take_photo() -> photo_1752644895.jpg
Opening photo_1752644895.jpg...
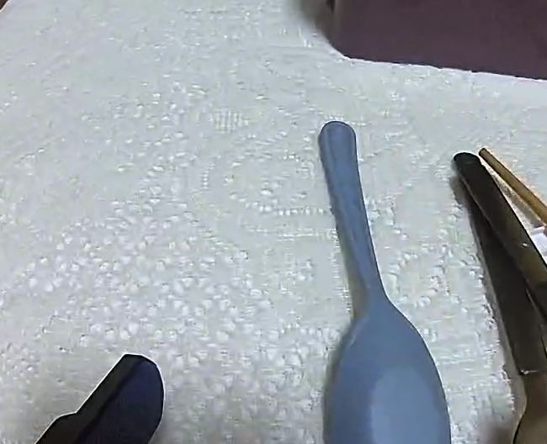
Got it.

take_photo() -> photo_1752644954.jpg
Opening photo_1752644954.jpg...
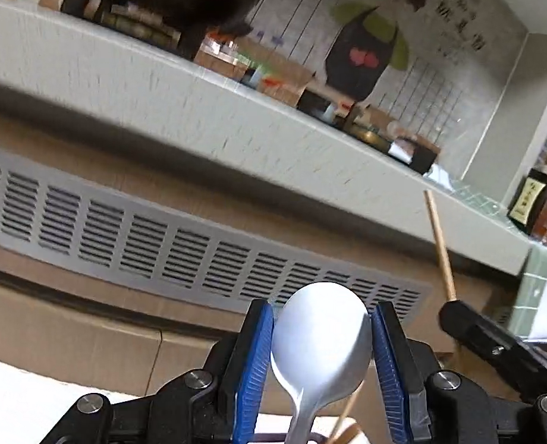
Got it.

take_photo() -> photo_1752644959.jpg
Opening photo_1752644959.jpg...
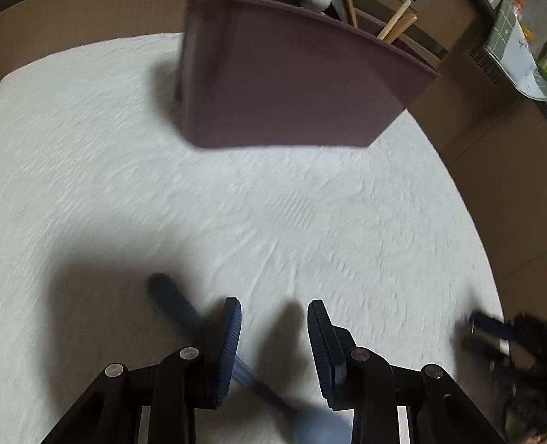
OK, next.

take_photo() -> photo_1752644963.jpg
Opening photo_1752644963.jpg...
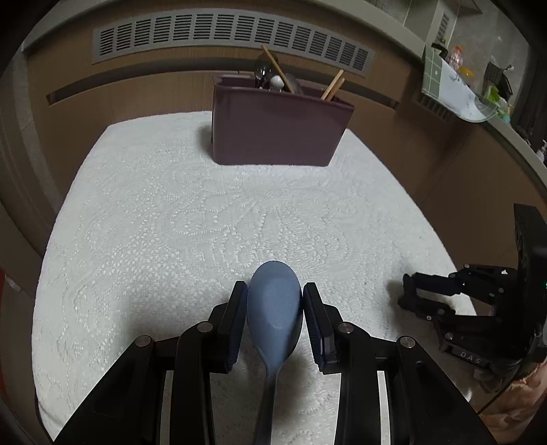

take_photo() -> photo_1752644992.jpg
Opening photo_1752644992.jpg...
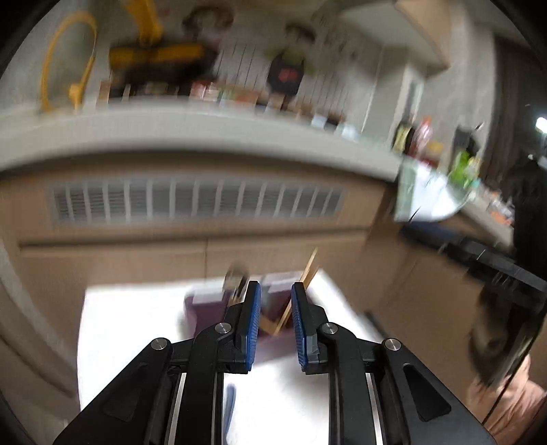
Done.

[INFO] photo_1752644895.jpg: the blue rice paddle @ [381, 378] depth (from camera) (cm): 13.0
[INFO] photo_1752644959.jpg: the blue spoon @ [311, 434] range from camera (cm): 10.2
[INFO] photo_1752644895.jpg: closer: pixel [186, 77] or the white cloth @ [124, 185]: white cloth @ [124, 185]
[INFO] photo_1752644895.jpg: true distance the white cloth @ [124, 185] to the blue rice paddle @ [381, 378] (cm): 12.1
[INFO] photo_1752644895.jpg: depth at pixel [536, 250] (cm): 17.4
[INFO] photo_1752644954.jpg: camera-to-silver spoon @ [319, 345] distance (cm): 12.1
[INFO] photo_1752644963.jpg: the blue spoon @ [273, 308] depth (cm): 10.1
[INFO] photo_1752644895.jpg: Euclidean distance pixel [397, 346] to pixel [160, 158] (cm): 12.1
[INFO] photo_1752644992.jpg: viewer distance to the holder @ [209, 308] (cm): 26.3
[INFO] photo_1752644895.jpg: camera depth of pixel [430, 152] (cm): 21.4
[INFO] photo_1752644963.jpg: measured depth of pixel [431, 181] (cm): 72.2
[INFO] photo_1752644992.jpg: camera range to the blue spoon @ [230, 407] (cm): 21.5
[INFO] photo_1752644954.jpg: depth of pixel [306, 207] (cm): 31.6
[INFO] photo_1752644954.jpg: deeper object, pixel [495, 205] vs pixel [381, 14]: pixel [495, 205]
